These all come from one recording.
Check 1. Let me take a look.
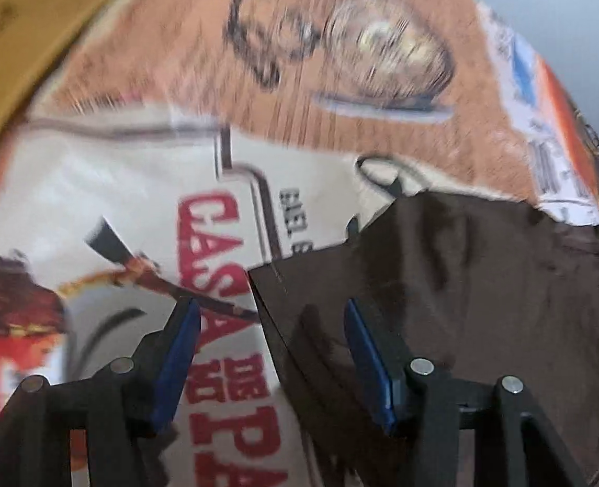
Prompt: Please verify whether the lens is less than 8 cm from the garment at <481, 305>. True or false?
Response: false

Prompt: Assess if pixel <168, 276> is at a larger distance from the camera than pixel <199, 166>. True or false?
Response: false

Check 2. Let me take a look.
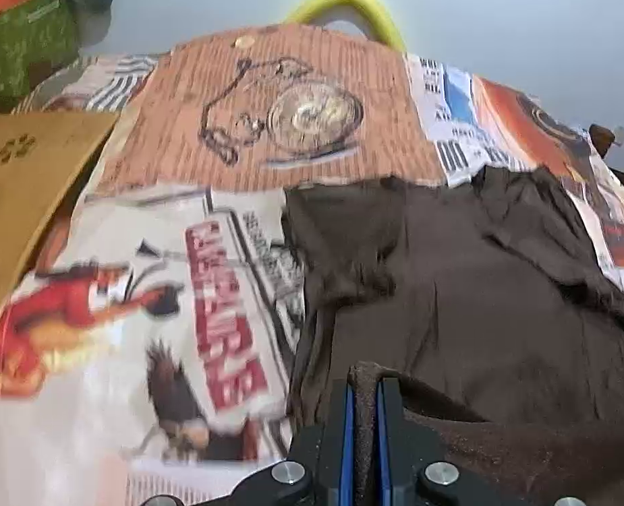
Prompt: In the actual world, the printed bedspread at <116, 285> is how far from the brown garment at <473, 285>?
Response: 28.4 cm

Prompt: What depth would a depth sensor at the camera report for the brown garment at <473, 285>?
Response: 29.7 cm

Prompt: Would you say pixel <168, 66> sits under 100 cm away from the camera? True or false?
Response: true

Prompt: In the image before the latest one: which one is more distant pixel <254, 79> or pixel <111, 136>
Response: pixel <254, 79>

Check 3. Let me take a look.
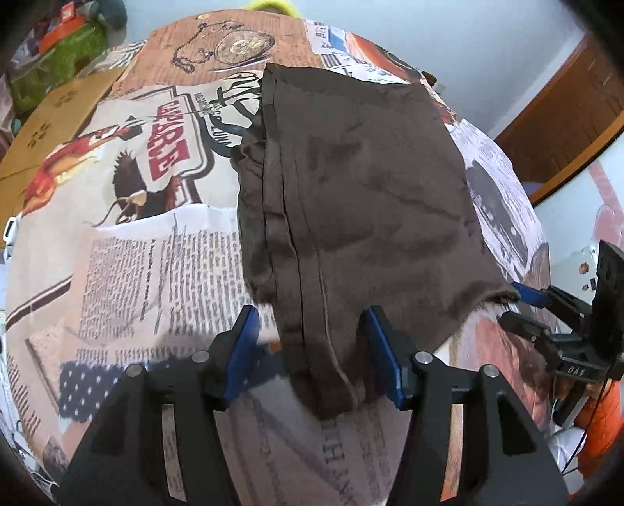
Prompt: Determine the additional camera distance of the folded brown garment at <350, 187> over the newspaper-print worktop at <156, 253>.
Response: 3.7 cm

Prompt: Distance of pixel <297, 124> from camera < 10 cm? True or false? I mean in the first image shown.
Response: false

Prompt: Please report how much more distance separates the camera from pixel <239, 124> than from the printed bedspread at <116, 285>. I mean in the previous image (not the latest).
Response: 23.0 cm

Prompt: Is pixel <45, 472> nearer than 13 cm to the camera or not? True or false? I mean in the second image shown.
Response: false

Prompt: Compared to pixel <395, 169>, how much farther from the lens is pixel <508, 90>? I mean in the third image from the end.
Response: 7.9 cm

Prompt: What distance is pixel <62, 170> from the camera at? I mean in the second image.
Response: 51.0 cm

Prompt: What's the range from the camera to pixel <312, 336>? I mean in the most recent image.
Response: 11.1 cm

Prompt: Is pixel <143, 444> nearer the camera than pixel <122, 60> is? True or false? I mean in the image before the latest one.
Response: true

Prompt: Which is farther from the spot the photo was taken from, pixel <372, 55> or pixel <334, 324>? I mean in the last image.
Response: pixel <372, 55>

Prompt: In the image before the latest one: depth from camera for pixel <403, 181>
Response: 41.8 cm

